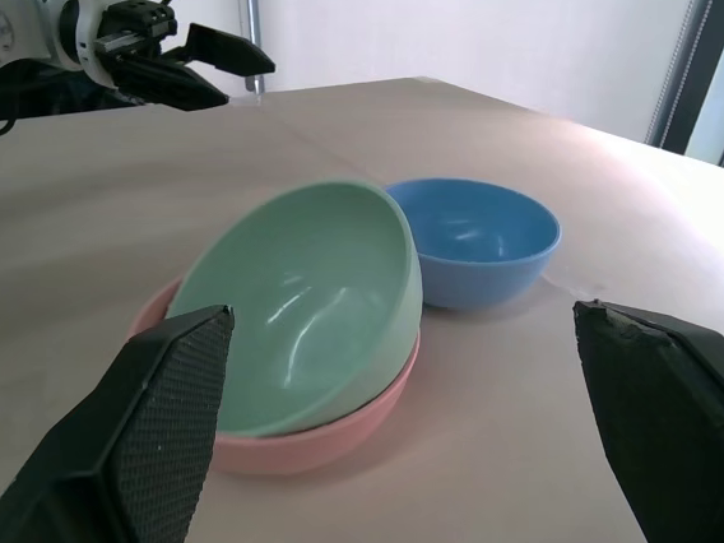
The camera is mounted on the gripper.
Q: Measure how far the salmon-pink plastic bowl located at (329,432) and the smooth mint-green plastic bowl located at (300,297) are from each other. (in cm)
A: 10.7 centimetres
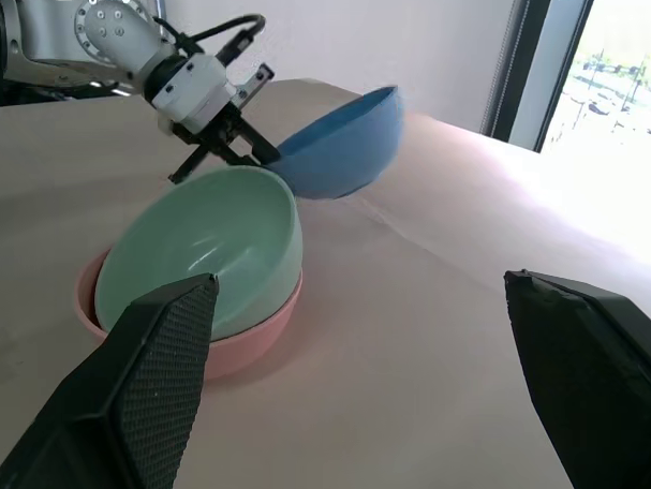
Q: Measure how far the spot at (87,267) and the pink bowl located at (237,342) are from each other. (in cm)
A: 11.3 centimetres
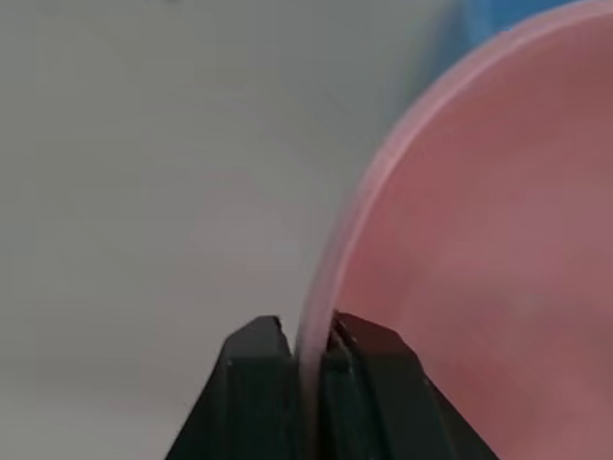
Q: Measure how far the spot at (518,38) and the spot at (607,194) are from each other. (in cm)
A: 5.6 centimetres
